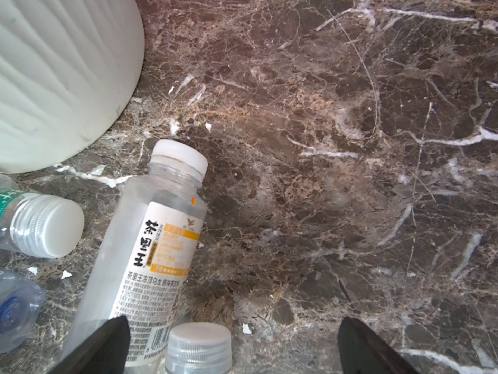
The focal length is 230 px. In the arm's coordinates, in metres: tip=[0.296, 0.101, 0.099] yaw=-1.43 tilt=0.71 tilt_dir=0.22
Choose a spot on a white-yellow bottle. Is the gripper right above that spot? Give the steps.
White-yellow bottle: at (154, 256)
Where the gripper would land: (237, 297)
Offset right in the image ≈ -0.045 m
Offset up in the image ≈ 0.029 m
Image right, in the arm's axes = (cos(yaw), sin(yaw)) = (cos(-1.43), sin(-1.43)) = (0.140, -0.990)
Image up, in the arm's axes = (-sin(yaw), cos(yaw)) = (0.990, 0.140)
Move = offset right * image right + offset up * image up = -0.045 * (0.140, -0.990) + 0.029 * (0.990, 0.140) = (0.022, 0.049) m
New position = tip + move = (0.296, 0.101) + (0.022, 0.049) = (0.318, 0.150) m
Length of the move = sqrt(0.022^2 + 0.049^2) = 0.054 m
Lined up (within 0.02 m)? 0.054 >= 0.02, so no
